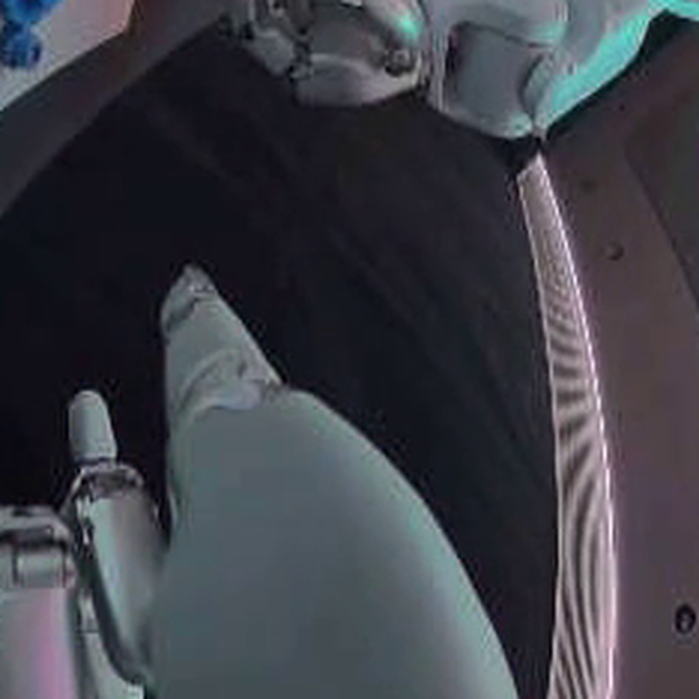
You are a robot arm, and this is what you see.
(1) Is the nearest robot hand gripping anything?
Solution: No, it doesn't appear to be gripping anything.
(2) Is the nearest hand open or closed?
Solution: It looks open, with its fingers extended.
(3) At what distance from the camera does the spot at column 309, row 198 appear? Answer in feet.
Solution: 3.4 ft
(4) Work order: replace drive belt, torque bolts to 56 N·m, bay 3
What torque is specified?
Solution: 56 N·m
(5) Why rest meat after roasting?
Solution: Resting lets the juices settle, so less runs out when the meat is cut.
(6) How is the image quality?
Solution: The image is rather soft and dim, with teal and pink color tints.
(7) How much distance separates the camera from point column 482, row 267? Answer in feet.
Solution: 5.5 ft
